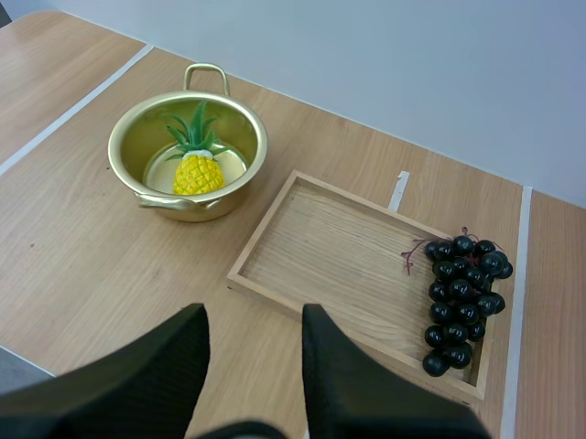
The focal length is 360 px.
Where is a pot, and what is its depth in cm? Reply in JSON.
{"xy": [141, 142], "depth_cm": 41.0}
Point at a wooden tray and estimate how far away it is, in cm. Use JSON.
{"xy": [326, 247], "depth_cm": 39.9}
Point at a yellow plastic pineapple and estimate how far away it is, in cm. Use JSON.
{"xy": [198, 174], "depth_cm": 37.8}
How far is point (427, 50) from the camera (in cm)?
40.5
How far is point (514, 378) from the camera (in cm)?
34.8
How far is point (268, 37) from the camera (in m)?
0.478
